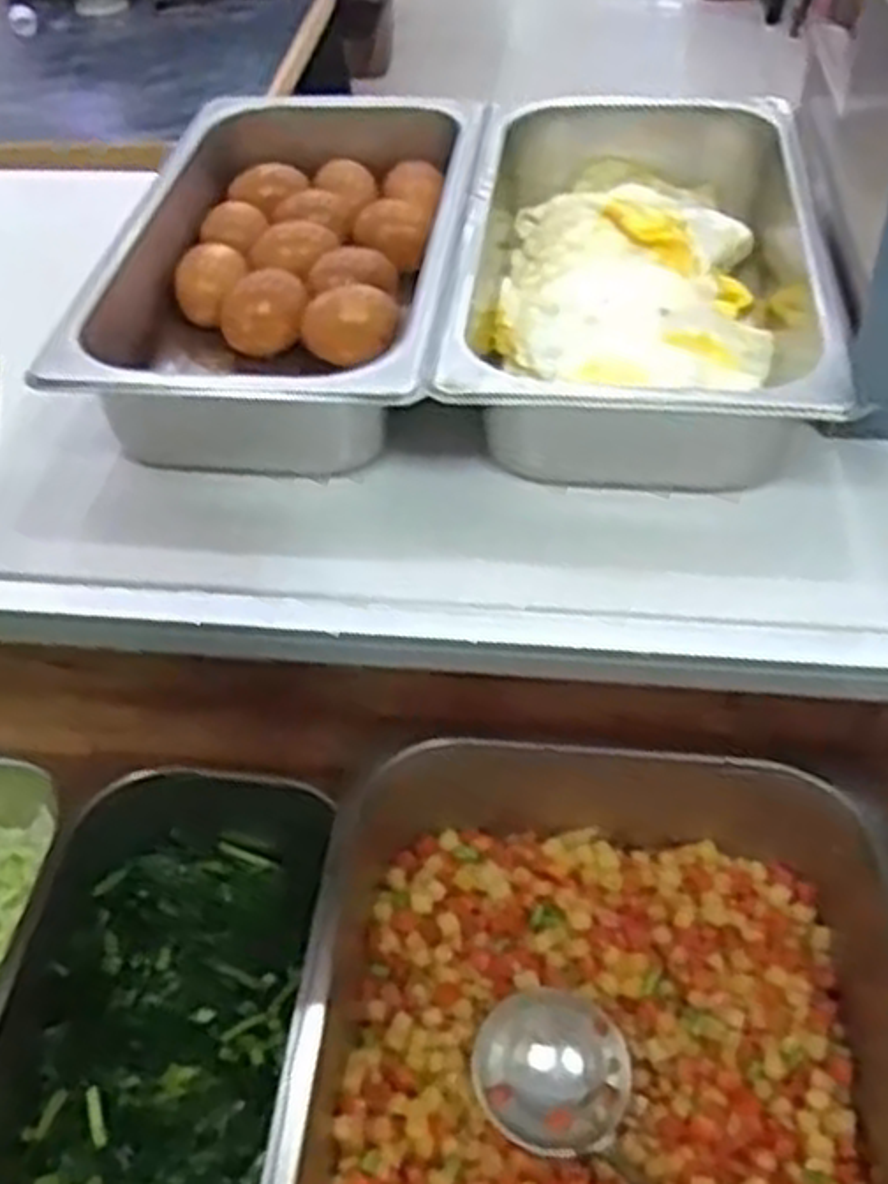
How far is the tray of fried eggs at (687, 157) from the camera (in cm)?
65.2
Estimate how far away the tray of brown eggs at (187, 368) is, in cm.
67.2
